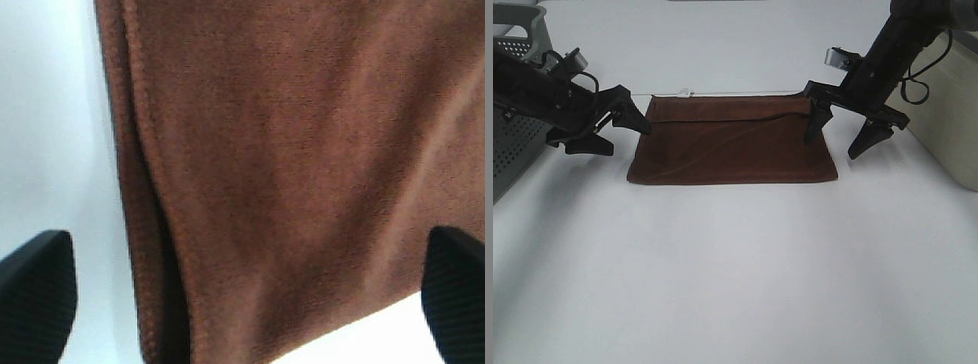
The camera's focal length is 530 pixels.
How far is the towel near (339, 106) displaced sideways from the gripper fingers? 3.8 cm to the right
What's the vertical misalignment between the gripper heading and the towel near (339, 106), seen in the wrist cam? 0.2 cm up
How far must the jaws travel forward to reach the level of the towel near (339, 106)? 10.5 cm
